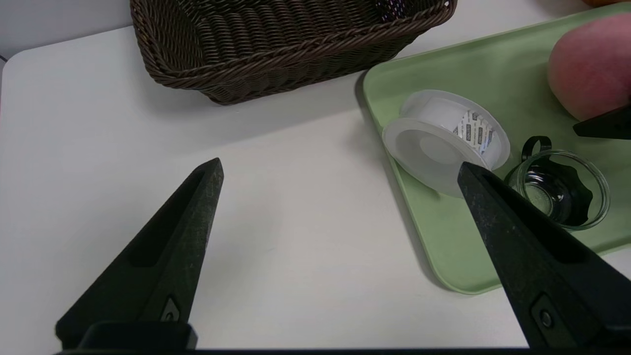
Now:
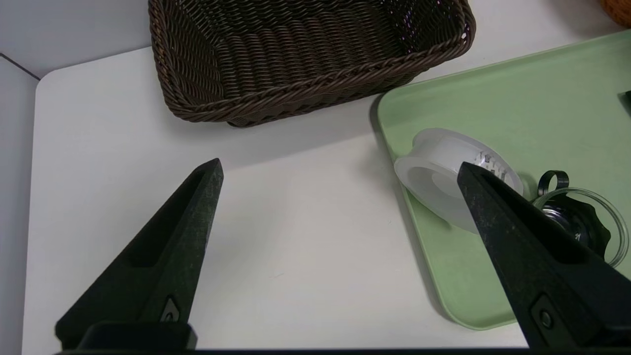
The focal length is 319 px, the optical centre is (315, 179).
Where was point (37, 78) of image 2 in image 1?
[4, 59]
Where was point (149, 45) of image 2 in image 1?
[128, 24]
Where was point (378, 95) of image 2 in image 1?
[363, 72]
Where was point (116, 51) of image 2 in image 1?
[92, 31]
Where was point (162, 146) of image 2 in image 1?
[142, 125]
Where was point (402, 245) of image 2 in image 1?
[392, 216]
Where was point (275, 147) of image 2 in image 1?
[261, 123]
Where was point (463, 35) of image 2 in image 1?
[446, 3]
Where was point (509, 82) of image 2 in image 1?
[490, 57]
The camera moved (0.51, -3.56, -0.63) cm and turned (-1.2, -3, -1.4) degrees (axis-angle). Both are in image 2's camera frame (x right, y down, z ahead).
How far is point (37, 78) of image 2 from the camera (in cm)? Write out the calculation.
Same point in image 1: (4, 59)
Lens distortion: small
Without the rotation = (4, 59) rotated by (1.2, 3, 1.4) degrees = (36, 50)
Shift in y = 50 - 78 = -28 px
Pixels from centre = 50 - 179 = -129 px
Depth = (focal length * move down - pixels from centre * move ahead) / shift = (319 * (-3.56) - (-129) * (-0.63)) / (-28) = (-1135.64 - 81.27) / (-28) = -1216.91 / (-28) = 43.5 cm
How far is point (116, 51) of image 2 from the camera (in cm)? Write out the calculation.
Same point in image 1: (92, 31)
Lens distortion: small
Without the rotation = (92, 31) rotated by (1.2, 3, 1.4) degrees = (118, 23)
Shift in y = 23 - 51 = -28 px
Pixels from centre = 23 - 179 = -156 px
Depth = (focal length * move down - pixels from centre * move ahead) / shift = (319 * (-3.56) - (-156) * (-0.63)) / (-28) = (-1135.64 - 98.28) / (-28) = -1233.92 / (-28) = 44.1 cm
